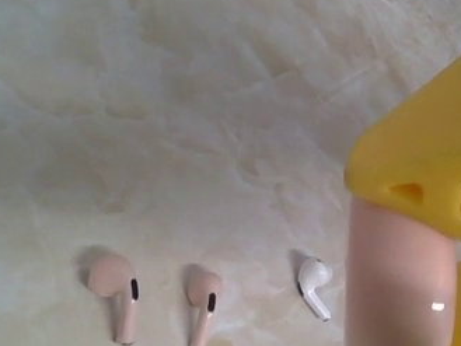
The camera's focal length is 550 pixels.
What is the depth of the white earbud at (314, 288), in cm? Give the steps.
Real size ~ 2.9 cm
Edge pixels: (314, 258), (314, 314)
Size in the image = 314 - 258 = 56 px
Distance = focal length * real size / size in the image = 550 * 2.9 / 56 = 28.5 cm
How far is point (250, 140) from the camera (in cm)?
29.7
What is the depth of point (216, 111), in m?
0.286
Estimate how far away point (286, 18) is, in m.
0.370
